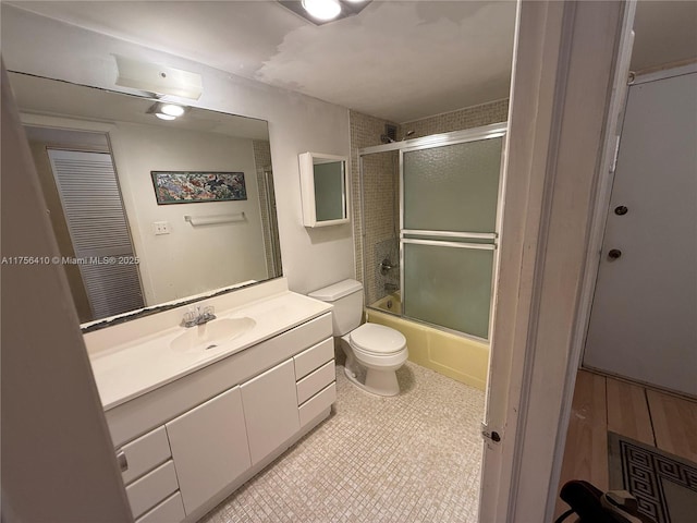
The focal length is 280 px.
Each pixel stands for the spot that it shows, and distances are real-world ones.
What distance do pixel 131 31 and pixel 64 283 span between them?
1.45m

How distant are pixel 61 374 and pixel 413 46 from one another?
1.68m

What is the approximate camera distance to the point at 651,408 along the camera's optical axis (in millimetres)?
1752

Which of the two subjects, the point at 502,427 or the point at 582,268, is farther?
the point at 502,427

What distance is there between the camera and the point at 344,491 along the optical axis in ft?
4.50

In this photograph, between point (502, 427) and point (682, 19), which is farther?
point (682, 19)

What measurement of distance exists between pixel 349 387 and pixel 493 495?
162cm

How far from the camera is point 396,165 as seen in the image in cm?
257

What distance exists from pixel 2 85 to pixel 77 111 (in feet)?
4.35

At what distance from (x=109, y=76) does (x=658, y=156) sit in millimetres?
2988

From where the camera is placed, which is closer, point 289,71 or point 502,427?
point 502,427

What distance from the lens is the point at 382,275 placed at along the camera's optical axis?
2.81 m

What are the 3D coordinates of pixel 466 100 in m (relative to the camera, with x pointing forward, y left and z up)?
(2.14, -0.92, 1.25)

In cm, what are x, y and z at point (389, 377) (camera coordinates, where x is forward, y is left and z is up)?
(201, -30, -84)

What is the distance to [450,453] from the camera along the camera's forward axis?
1551mm

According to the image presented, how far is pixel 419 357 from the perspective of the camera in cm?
234

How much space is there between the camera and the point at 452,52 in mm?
1417

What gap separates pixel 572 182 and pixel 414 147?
184 cm

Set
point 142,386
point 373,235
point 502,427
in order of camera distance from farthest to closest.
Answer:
point 373,235, point 142,386, point 502,427

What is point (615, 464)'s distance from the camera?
1.41m

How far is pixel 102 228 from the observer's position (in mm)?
1227

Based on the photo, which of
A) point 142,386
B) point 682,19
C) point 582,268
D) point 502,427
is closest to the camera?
point 582,268

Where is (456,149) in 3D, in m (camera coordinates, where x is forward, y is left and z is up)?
(1.90, -0.75, 0.77)
